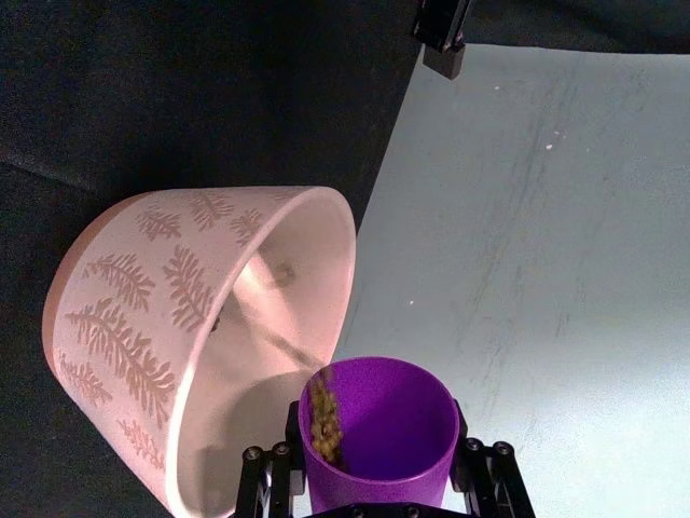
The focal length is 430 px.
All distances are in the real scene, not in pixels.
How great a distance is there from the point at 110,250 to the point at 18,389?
6.6cm

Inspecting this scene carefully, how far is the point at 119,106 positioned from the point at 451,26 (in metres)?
0.140

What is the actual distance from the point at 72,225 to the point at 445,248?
64.0 centimetres

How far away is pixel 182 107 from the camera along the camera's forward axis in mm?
186

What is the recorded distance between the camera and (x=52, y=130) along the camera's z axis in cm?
13.8

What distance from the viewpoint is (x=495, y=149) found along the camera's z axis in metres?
0.735

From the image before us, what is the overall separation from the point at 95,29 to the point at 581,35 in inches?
28.24

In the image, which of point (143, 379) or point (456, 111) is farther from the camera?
point (456, 111)

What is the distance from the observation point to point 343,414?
0.166m

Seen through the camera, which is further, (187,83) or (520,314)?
(520,314)

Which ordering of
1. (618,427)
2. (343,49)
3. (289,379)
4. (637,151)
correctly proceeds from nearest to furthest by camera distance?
(289,379) → (343,49) → (618,427) → (637,151)

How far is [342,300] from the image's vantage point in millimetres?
228

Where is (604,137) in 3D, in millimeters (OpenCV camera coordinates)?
(428, -201, 693)

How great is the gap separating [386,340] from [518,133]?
16.70 inches

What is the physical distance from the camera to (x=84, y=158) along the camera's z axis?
151 millimetres

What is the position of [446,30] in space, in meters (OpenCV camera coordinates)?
(0.045, -0.100, 0.185)

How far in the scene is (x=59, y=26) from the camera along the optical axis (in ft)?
0.426

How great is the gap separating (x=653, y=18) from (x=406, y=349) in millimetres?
608

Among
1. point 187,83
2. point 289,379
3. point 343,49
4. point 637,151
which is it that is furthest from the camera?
point 637,151

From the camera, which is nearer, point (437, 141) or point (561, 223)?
point (561, 223)

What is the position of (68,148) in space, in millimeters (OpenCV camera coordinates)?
(-95, -38, 144)

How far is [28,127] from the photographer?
130mm

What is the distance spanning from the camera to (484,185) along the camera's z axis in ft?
2.398
